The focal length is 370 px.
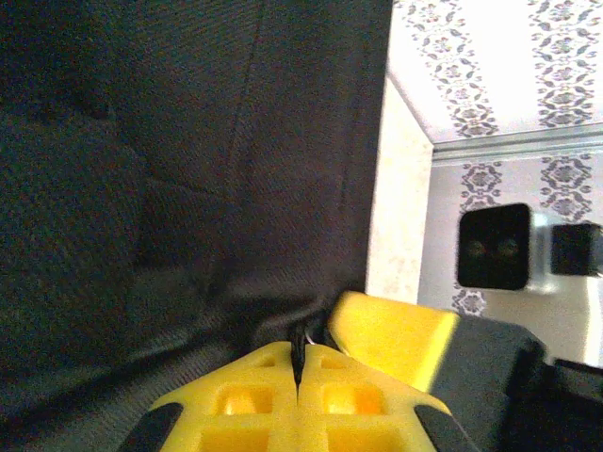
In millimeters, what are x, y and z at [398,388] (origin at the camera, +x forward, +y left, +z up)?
(69, -19, -30)

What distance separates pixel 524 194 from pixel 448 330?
65.7 cm

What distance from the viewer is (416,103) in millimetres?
628

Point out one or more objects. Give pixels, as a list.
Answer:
- bag (189, 187)

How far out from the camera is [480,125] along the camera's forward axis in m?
0.667

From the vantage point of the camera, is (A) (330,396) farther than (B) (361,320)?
No

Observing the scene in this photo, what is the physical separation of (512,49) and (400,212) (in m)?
0.260

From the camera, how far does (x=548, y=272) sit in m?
0.160

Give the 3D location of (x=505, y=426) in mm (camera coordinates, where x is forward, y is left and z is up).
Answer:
(134, -77, -72)

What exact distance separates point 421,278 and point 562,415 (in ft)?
2.016

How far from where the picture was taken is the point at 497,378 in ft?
0.410

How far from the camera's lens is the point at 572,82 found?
1.718 feet

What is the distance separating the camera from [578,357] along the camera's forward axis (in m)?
0.152

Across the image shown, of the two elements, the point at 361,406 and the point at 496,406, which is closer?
the point at 361,406

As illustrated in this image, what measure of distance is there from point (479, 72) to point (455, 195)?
25.8 centimetres

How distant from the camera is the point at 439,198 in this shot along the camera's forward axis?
74.7 cm

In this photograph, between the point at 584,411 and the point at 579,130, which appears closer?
the point at 584,411

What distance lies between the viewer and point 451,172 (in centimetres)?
74.7
